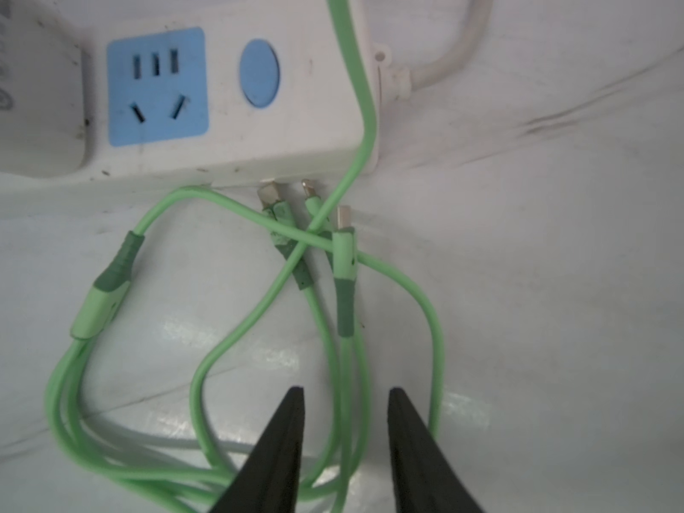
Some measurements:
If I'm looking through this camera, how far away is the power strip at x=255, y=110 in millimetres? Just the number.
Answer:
87
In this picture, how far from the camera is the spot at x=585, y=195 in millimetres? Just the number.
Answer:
105
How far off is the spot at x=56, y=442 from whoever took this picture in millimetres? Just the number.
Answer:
120
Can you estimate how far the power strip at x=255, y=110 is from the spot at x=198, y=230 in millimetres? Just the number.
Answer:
54
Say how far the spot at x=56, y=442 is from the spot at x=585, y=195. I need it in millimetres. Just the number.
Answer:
226
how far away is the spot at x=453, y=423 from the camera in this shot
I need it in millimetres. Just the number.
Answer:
107
